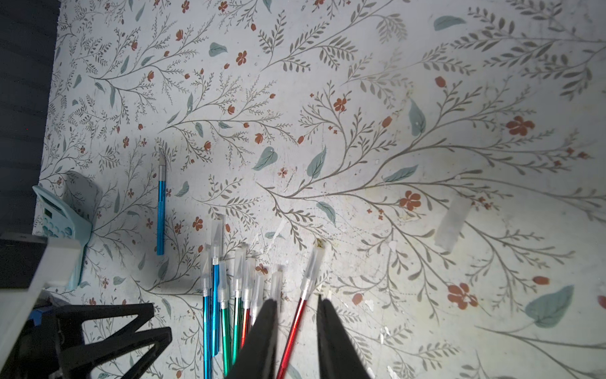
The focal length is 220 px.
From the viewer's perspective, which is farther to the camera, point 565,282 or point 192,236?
point 192,236

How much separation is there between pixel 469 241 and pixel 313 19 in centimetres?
24.6

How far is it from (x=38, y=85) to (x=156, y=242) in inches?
19.23

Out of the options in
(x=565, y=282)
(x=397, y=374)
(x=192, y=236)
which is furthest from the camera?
(x=192, y=236)

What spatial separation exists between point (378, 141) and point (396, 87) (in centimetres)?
4.8

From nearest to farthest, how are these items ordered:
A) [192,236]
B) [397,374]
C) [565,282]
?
[565,282] < [397,374] < [192,236]

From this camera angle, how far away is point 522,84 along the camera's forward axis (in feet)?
0.555

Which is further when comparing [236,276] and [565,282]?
[236,276]

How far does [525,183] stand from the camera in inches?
6.52

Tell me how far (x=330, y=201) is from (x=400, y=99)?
10.7cm

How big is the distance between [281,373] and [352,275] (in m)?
0.115

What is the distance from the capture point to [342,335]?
7.3 centimetres

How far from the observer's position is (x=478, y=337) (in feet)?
0.562

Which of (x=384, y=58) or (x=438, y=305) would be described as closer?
(x=438, y=305)

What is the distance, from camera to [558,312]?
156 millimetres

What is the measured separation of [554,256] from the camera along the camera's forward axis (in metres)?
0.158

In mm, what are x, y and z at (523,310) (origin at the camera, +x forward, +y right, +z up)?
(163, 155, -79)

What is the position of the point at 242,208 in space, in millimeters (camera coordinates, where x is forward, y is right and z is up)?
(259, -70, -20)

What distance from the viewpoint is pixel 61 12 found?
0.468m

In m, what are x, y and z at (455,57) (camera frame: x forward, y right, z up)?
(0.186, 0.127, 0.102)

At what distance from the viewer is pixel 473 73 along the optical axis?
0.594 ft

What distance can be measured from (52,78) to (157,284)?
534mm

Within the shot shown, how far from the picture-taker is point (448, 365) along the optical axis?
0.178 meters
